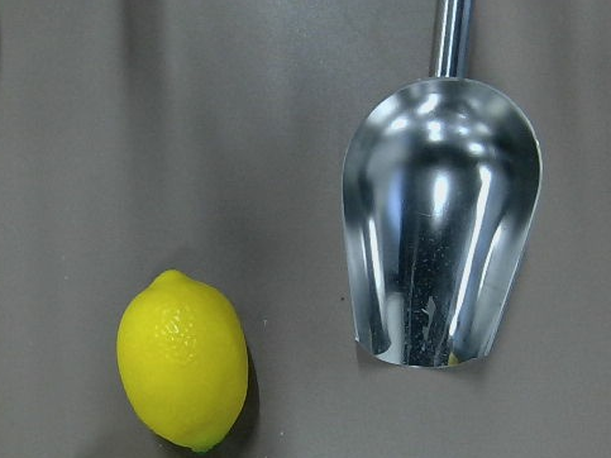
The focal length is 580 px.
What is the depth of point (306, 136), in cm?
33.7
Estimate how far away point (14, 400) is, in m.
0.349
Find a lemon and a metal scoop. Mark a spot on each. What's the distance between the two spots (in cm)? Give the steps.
Lemon: pixel (181, 351), depth: about 27.6 cm
Metal scoop: pixel (443, 161), depth: about 28.7 cm
Offset across the image: about 15.6 cm
Depth offset = 28.7 - 27.6 = 1.1 cm
Straight-line distance = sqrt(offset across the image^2 + depth offset^2) = sqrt(15.6^2 + 1.1^2) = 15.6 cm
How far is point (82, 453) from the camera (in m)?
0.344
